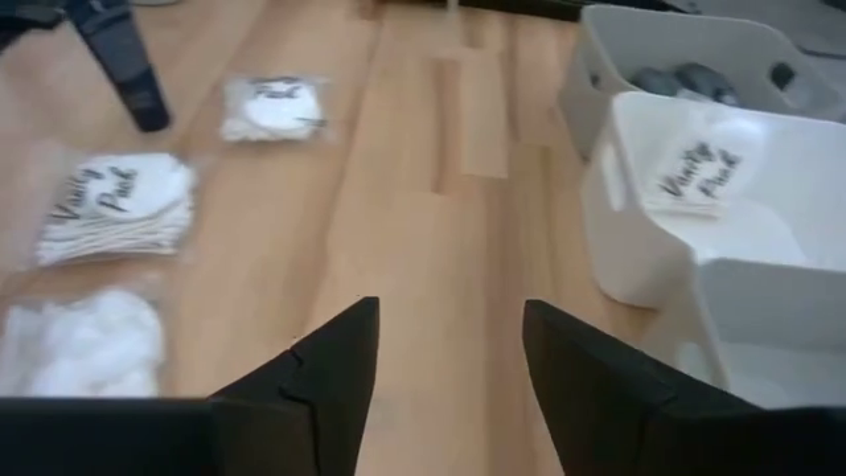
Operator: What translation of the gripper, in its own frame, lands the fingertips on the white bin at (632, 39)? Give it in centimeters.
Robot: Right by 18.8 cm, up by 9.3 cm, forward by 34.1 cm.
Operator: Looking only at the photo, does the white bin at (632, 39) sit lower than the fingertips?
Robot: No.
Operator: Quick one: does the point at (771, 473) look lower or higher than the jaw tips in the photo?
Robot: Lower.
